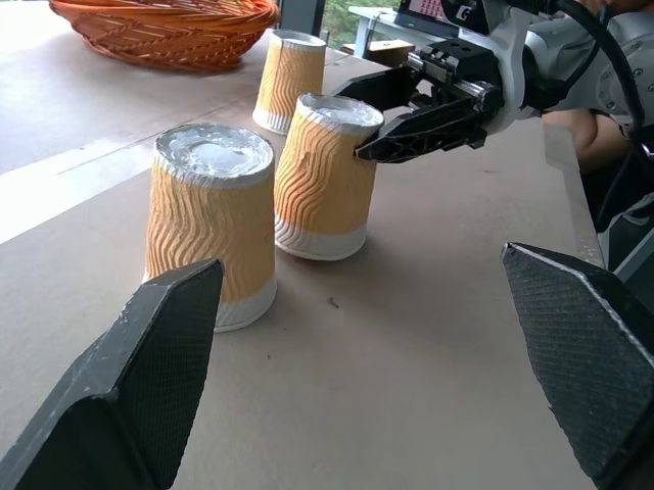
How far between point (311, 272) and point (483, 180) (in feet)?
0.81

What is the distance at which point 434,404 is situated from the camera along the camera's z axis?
0.624 feet

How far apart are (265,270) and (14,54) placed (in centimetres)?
41.9

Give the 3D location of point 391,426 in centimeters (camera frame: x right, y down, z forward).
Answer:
(2.8, 7.9, 17.7)

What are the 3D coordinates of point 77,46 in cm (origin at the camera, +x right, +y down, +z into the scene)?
(-29.2, -23.6, 46.4)

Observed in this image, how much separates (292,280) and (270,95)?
219 millimetres

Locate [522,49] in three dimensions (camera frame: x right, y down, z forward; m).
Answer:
(0.118, -0.120, 0.241)

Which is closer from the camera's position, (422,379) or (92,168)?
(422,379)

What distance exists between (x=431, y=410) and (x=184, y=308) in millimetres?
148

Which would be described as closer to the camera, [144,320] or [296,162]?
[144,320]

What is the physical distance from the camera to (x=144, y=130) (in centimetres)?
34.4

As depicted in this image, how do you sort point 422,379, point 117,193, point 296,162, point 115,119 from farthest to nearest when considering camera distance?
point 115,119, point 117,193, point 296,162, point 422,379

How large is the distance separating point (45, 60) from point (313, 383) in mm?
451

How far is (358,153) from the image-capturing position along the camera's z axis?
0.22m

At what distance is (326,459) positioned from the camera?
158 millimetres

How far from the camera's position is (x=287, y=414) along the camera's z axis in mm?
170

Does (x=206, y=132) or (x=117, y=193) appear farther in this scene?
(x=117, y=193)

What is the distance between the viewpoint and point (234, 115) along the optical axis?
0.40 meters

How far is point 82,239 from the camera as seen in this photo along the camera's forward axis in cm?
22.5

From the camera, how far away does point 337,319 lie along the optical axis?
8.68 inches

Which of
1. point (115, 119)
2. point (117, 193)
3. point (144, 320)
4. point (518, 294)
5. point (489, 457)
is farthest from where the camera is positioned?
point (115, 119)

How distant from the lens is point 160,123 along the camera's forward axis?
0.36 meters

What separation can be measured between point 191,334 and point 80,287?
0.15m
